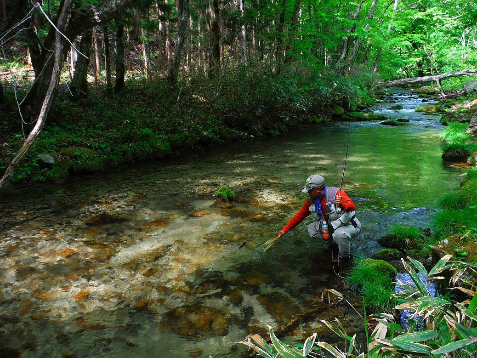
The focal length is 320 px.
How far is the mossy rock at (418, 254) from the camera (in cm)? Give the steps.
Edges: (406, 255), (430, 253)
Real span ≈ 32.9 cm
Apparent span = √((430 − 406)² + (255 − 253)²) = 24 px
Depth = focal length × real span ÷ apparent span = 320 × 32.9 ÷ 24 = 438.7 cm
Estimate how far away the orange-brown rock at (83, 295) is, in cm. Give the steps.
Edges: (74, 297), (90, 293)
Real span ≈ 18.6 cm
Apparent span = √((90 − 74)² + (297 − 293)²) = 16 px
Depth = focal length × real span ÷ apparent span = 320 × 18.6 ÷ 16 = 372.0 cm
